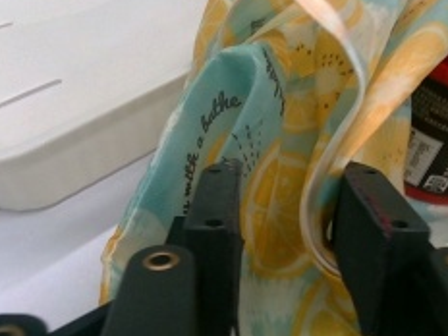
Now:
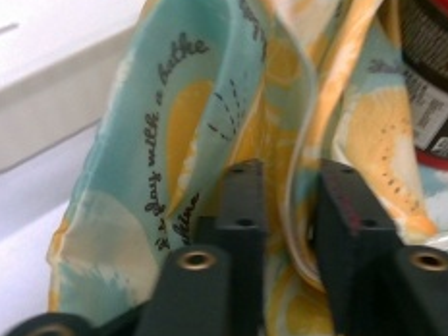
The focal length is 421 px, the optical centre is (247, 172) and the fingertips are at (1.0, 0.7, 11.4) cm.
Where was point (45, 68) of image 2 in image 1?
[92, 120]
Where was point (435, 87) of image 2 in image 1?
[421, 132]
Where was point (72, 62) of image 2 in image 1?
[112, 116]
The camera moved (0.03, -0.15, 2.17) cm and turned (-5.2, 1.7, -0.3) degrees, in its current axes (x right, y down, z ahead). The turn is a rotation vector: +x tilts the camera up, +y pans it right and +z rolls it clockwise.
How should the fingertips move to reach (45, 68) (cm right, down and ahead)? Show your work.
Same point in image 1: (92, 120)
Lens distortion: small
Corrected for the turn = (92, 120) rotated by (5.2, -1.7, 0.3) degrees = (75, 79)
Shift in x = 75 - 45 = 30 px
Pixels from centre = 75 - 247 = -172 px
Depth = (focal length · move right - pixels from centre · move ahead) / shift = (421 · 0.03 - (-172) · 2.17) / 30 = (12.63 - (-373.24)) / 30 = 385.87 / 30 = 12.9 cm
Right of the camera = (x - centre x) · depth / focal length = (45 - 247) · 12.9 / 421 = -6.2 cm
Down from the camera = (y - centre y) · depth / focal length = (68 - 172) · 12.9 / 421 = -3.2 cm
Offset = (right, down, depth) - fingertips = (-6.2, -3.2, 12.9) - (1.0, 0.7, 11.4) = (-7.2, -3.9, 1.5) cm
Is that point where the fingertips would close? no
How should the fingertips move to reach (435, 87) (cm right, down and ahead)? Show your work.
Same point in image 1: (421, 132)
Lens distortion: small
Corrected for the turn = (421, 132) rotated by (5.2, -1.7, 0.3) degrees = (409, 95)
Shift in x = 409 - 435 = -26 px
Pixels from centre = 409 - 247 = 162 px
Depth = (focal length · move right - pixels from centre · move ahead) / shift = (421 · 0.03 - 162 · 2.17) / (-26) = (12.63 - 351.54) / (-26) = -338.91 / (-26) = 13.0 cm
Right of the camera = (x - centre x) · depth / focal length = (435 - 247) · 13.0 / 421 = 5.8 cm
Down from the camera = (y - centre y) · depth / focal length = (87 - 172) · 13.0 / 421 = -2.6 cm
Offset = (right, down, depth) - fingertips = (5.8, -2.6, 13.0) - (1.0, 0.7, 11.4) = (4.8, -3.3, 1.6) cm
Is that point where the fingertips would close? no
